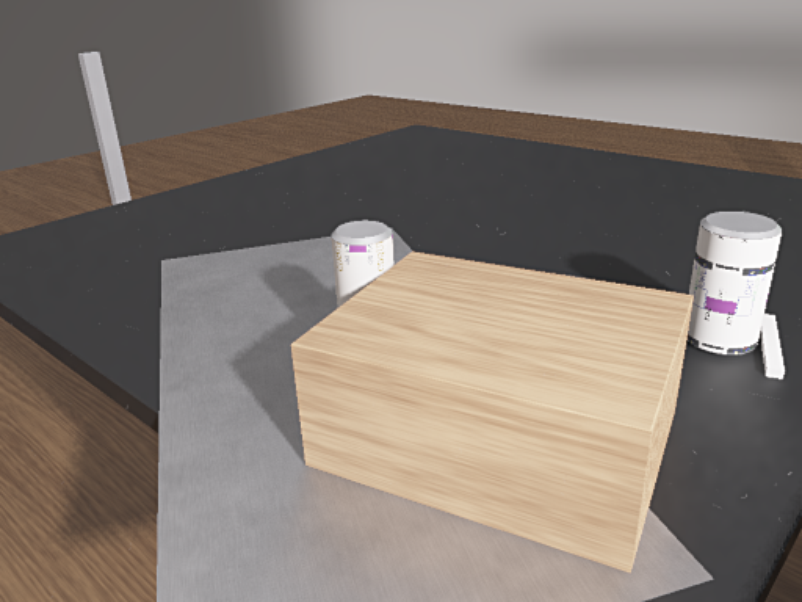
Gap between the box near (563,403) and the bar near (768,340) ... 0.110m
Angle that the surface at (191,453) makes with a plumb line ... 90°
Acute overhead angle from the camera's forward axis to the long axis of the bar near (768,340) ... 23°
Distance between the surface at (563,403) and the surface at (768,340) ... 0.356m
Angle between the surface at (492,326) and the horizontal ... 0°
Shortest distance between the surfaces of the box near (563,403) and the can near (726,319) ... 0.110m
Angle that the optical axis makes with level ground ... 26°
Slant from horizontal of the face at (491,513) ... 90°
